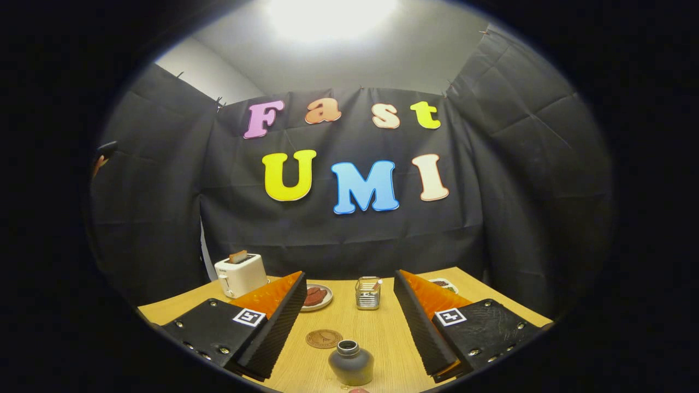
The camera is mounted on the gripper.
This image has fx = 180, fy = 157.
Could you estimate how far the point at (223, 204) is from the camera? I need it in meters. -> Somewhere near 0.876 meters.
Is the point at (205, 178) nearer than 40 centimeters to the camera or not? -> no
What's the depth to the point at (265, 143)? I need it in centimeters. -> Depth: 92.4 centimeters.
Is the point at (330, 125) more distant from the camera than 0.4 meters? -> yes
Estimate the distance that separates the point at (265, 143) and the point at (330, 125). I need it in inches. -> I get 16.2 inches.
